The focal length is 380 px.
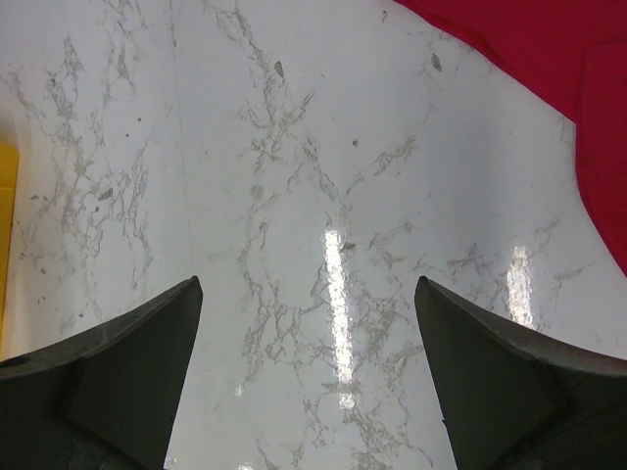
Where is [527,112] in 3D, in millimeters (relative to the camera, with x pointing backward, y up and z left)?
(-251, 82, -143)

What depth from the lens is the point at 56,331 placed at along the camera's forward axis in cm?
46.7

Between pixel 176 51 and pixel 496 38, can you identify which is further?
pixel 176 51

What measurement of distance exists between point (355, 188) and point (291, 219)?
0.202 feet

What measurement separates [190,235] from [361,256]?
17.2 cm

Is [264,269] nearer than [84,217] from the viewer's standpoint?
Yes

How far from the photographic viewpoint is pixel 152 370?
0.343 ft

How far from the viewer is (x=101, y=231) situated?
42.3 cm

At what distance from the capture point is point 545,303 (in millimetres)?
254

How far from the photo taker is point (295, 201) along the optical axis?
0.324m

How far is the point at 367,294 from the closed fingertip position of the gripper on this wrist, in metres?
0.163

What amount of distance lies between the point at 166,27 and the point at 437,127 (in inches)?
11.05

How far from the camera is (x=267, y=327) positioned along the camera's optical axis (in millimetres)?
342

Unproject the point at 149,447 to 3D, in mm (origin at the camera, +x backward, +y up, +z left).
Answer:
(-103, -57, 44)

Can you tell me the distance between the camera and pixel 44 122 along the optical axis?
452 millimetres

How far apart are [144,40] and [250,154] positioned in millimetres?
174

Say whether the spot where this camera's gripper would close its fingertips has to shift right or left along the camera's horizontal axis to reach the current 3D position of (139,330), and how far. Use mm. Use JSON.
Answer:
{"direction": "left", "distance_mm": 42}

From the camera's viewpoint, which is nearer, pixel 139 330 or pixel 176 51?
pixel 139 330

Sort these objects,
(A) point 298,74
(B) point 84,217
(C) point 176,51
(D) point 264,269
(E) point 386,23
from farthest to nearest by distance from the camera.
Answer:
1. (B) point 84,217
2. (C) point 176,51
3. (D) point 264,269
4. (A) point 298,74
5. (E) point 386,23

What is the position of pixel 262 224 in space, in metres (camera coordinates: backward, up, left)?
(-0.338, 0.010, 0.044)

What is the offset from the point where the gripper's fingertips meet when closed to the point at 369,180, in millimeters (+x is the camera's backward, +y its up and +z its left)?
(-148, 64, -47)

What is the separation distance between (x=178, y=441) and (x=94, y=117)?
0.360 m

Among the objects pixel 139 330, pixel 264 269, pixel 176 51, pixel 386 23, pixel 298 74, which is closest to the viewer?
pixel 139 330

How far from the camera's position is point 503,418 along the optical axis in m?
0.082

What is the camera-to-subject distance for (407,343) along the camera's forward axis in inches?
11.53

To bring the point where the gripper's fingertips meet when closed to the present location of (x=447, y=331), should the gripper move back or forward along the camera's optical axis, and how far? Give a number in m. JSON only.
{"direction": "back", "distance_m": 0.033}

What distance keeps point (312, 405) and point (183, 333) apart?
0.765 ft
